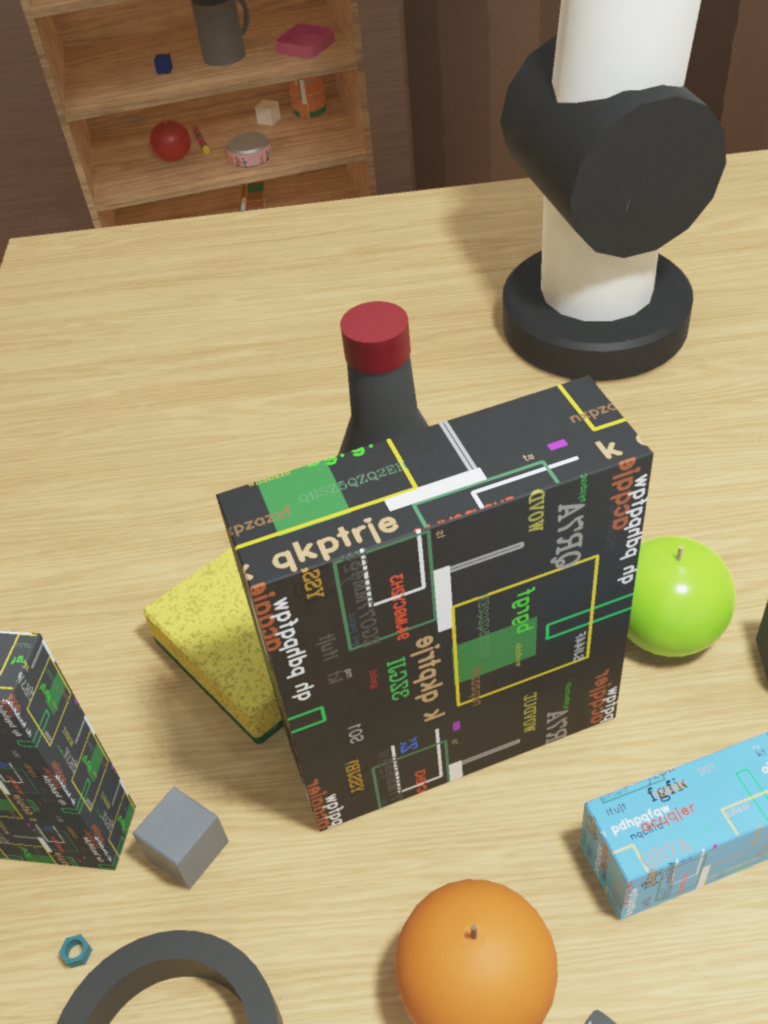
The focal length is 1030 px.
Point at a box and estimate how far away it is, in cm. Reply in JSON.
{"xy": [445, 593], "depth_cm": 43.4}
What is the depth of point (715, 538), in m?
0.648
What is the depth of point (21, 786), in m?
0.472
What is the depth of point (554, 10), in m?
1.645
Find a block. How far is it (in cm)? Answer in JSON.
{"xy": [181, 837], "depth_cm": 50.8}
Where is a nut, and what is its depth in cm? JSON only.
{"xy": [81, 956], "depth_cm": 49.6}
